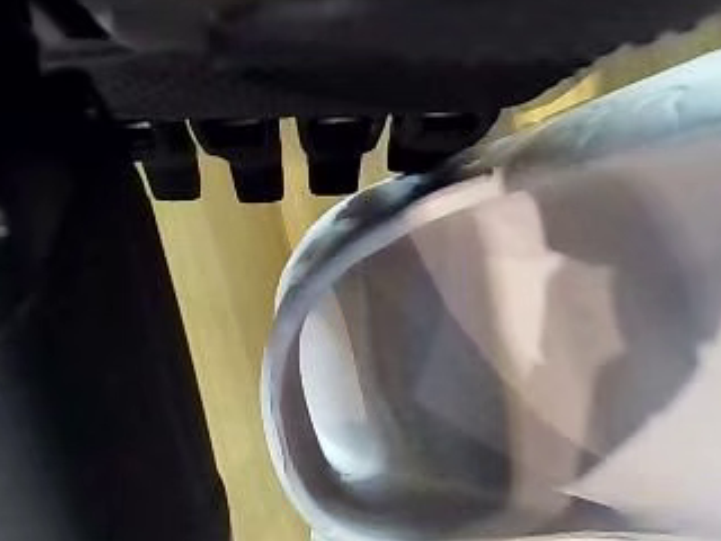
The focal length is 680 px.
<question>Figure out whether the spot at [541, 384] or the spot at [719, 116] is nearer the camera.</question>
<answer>The spot at [719, 116].</answer>
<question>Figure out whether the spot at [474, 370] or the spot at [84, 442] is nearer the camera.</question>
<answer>The spot at [84, 442].</answer>
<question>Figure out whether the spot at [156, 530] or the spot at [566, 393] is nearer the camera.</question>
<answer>The spot at [156, 530].</answer>
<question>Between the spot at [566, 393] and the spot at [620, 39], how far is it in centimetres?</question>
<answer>9.1cm.</answer>
